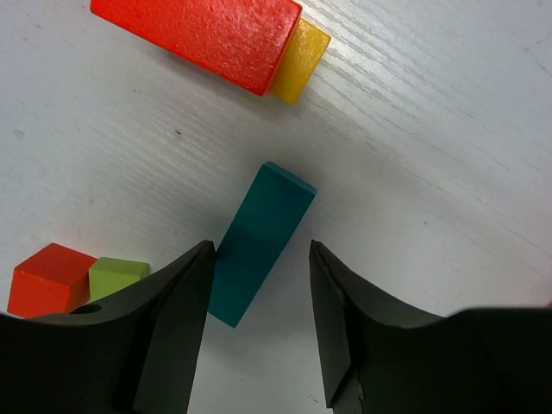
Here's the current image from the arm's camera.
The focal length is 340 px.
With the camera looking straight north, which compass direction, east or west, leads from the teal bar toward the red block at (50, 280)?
West
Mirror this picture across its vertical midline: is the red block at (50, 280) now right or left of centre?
Right
